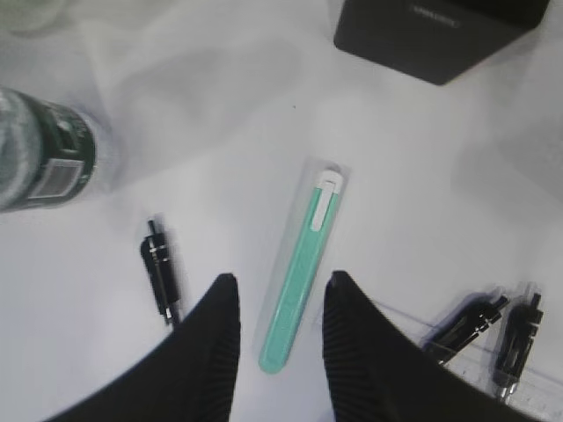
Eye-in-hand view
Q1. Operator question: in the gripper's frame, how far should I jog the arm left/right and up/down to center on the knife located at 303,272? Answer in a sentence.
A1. Go 1.7 cm right and 7.5 cm down.

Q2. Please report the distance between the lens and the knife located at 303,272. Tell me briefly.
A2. 25.7 cm, roughly.

